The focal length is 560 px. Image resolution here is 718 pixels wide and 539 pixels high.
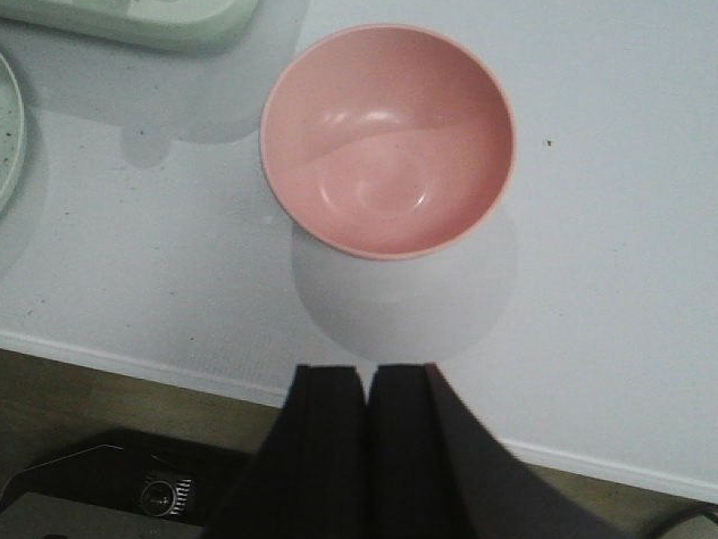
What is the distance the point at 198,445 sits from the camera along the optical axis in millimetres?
1059

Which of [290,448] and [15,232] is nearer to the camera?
[290,448]

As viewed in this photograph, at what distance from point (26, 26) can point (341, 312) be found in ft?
0.920

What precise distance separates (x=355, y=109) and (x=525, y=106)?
114mm

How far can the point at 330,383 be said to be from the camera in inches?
4.02

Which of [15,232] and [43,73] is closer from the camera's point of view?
[15,232]

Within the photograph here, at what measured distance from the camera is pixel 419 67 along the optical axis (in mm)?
332

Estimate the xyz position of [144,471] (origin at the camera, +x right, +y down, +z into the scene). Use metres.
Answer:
(-0.355, 0.334, 0.942)

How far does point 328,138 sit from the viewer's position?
1.095 ft

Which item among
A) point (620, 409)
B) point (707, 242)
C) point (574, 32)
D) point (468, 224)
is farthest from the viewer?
point (574, 32)

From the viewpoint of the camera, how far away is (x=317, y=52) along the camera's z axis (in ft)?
0.995

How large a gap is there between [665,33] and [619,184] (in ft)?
0.390

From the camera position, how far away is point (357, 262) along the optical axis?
337 millimetres

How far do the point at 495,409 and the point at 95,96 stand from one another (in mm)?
311

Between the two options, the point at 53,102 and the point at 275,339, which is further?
the point at 53,102

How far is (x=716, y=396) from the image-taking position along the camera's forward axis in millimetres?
320

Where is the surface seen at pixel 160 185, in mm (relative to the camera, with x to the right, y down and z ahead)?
(-122, -51, 344)

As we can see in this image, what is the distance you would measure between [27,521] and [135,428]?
0.919ft

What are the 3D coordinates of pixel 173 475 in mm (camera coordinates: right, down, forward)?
(-307, 340, 937)

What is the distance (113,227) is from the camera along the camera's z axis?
336 millimetres

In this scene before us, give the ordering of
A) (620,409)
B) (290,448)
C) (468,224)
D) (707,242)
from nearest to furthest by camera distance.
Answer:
(290,448) → (468,224) → (620,409) → (707,242)

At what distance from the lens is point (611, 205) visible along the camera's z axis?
1.137 feet

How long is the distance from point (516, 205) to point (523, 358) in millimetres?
94
